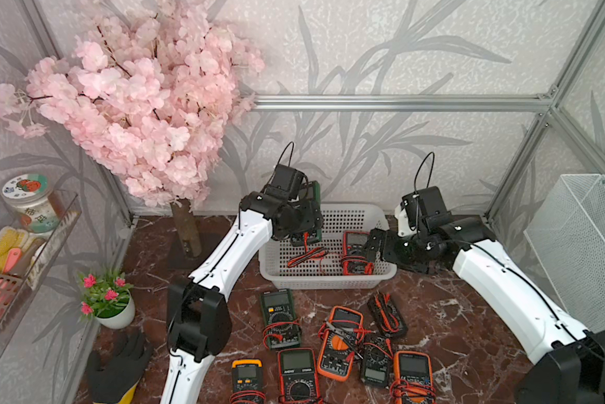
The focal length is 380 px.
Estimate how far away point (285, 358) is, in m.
0.899
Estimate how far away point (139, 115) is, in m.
0.624
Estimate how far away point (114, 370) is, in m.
0.890
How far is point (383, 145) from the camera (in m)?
1.089
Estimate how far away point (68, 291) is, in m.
0.971
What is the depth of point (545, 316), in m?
0.484
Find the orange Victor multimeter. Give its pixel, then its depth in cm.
(343, 327), 91.6 cm
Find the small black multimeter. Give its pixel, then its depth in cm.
(377, 351), 88.8 cm
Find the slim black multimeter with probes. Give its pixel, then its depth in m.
(389, 317), 0.950 m
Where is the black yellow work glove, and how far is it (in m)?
(113, 377), 0.868 m
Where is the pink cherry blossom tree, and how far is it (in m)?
(158, 87), 0.605 m
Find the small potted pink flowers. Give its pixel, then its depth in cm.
(109, 300), 87.9 cm
